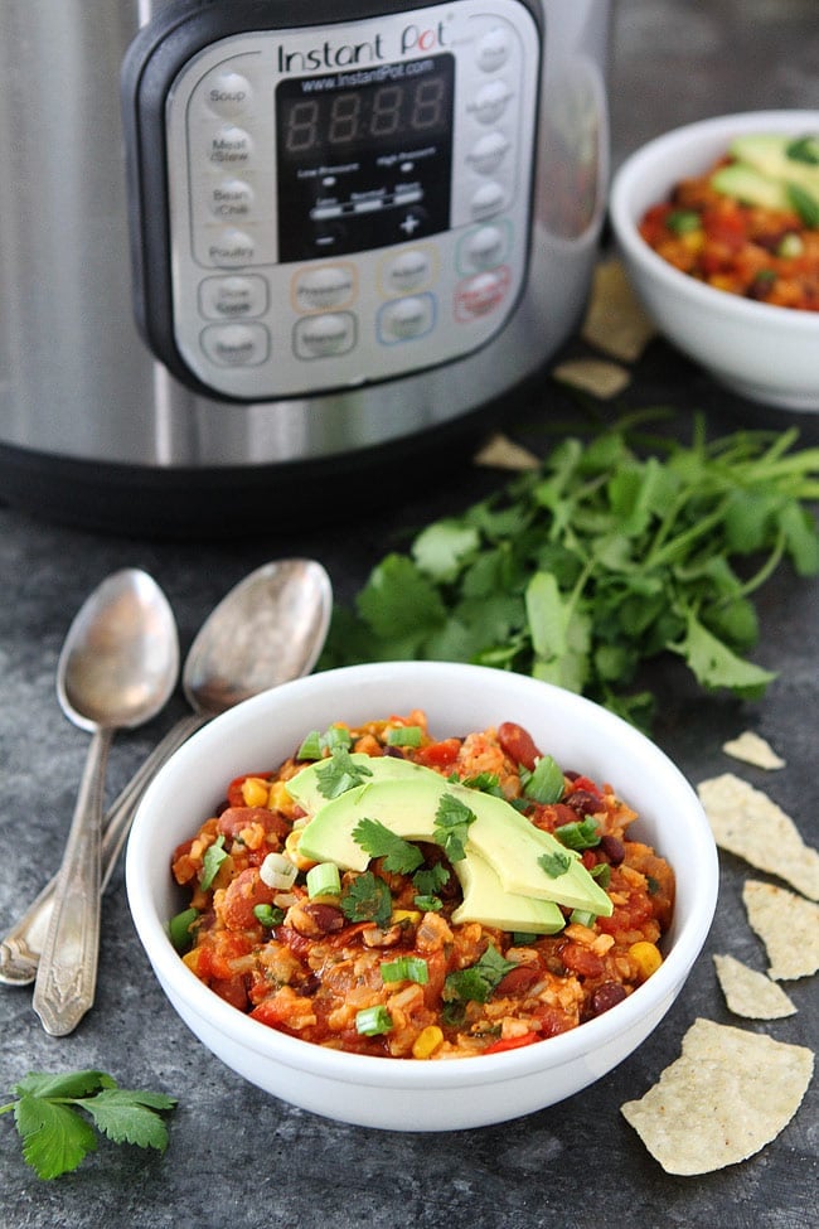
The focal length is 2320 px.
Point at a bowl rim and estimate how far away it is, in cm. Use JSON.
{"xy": [418, 1070], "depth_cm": 54.7}
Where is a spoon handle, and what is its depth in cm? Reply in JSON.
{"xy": [76, 908], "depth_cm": 64.7}
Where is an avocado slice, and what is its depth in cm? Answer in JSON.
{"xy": [418, 825], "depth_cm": 59.1}
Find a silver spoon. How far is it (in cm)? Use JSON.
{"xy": [102, 705], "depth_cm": 72.9}
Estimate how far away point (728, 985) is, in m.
0.64
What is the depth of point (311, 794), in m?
0.61
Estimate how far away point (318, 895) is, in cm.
58.9
